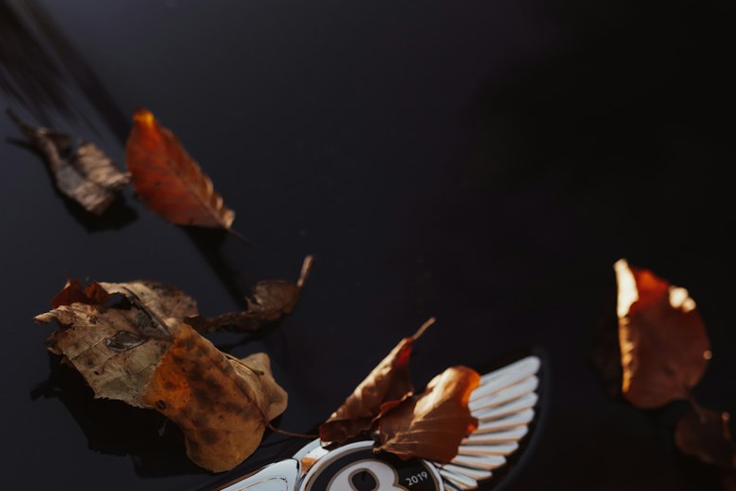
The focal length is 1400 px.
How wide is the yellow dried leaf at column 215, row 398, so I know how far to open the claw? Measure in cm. Approx. 4.4 cm
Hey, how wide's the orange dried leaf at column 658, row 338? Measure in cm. Approx. 3.8 cm
